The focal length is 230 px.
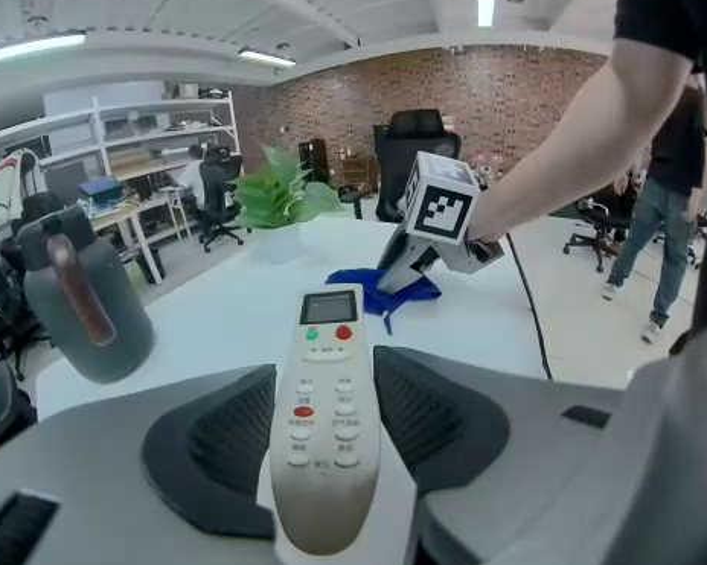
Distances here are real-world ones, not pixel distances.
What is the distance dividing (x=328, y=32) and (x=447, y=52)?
196.9 centimetres

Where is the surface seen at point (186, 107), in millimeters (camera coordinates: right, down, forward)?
(-2219, -2303, 2043)

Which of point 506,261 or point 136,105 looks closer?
point 506,261

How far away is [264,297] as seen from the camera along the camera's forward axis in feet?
1.240

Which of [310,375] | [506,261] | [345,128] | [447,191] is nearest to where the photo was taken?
[310,375]

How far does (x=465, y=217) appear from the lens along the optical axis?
20.5cm

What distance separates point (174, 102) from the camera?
5.750 feet

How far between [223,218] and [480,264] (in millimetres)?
2425

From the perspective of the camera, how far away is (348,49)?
9.390ft

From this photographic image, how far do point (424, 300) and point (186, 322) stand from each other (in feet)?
1.252

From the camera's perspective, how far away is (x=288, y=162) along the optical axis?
33.2cm

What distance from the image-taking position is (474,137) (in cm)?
310.2

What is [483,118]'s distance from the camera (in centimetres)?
288.3

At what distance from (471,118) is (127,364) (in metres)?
4.431

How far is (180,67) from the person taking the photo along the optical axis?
186.4cm

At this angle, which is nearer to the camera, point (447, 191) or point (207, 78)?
point (447, 191)

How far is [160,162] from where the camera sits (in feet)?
6.378

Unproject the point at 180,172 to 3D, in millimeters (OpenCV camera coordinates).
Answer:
(-2010, -1229, 2034)

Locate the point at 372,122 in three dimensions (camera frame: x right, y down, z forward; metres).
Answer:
(0.411, -2.825, 3.516)

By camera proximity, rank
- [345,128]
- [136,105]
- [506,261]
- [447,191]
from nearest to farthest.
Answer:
[447,191] → [506,261] → [136,105] → [345,128]

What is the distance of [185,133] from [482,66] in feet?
14.778

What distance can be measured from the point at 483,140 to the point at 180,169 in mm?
4433

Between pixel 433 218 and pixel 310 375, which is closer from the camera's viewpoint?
pixel 310 375
